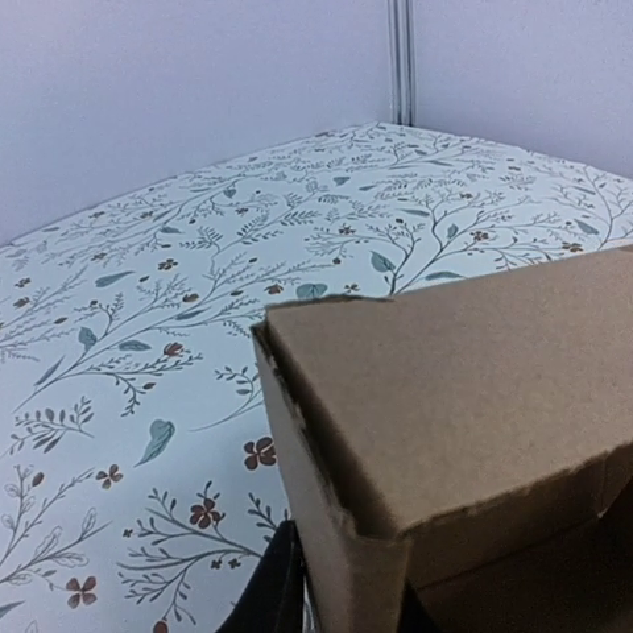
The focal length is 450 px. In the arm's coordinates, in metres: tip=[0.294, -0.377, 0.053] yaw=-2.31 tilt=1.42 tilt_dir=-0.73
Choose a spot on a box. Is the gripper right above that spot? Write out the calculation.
Box: pixel (483, 434)
Spot straight below the gripper: (330, 541)
Offset right in the picture ≈ 0.021 m
Offset up in the picture ≈ -0.014 m, after correcting for the viewing angle (in raw pixels, the point is above the landing spot)
Picture right, in the arm's axes = (cos(yaw), sin(yaw)) = (cos(-2.31), sin(-2.31)) = (-0.674, -0.739)
Picture up, in the arm's axes = (-sin(yaw), cos(yaw)) = (0.739, -0.674)
Move = offset right × picture right + offset up × picture up = 0.021 × (-0.674, -0.739) + (-0.014) × (0.739, -0.674) = (-0.025, -0.006) m
Target = tip + move = (0.294, -0.377) + (-0.025, -0.006) = (0.269, -0.383) m
Length of the move = √((-0.025)² + (-0.006)²) = 0.026 m
Lined up (within 0.02 m)? 0.026 ≥ 0.02, so no
